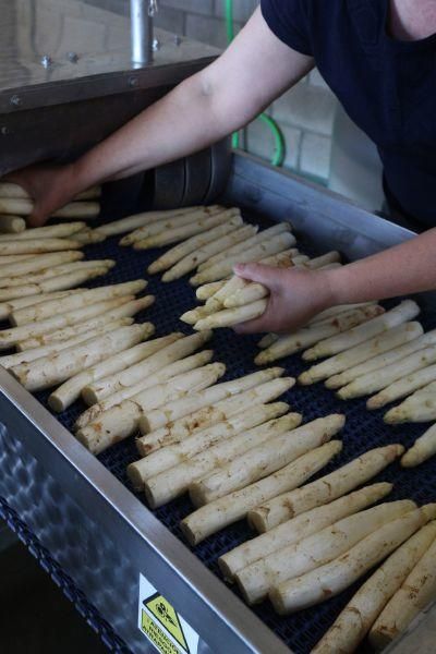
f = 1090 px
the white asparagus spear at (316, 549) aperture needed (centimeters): 3.2
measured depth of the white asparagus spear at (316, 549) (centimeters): 108.0
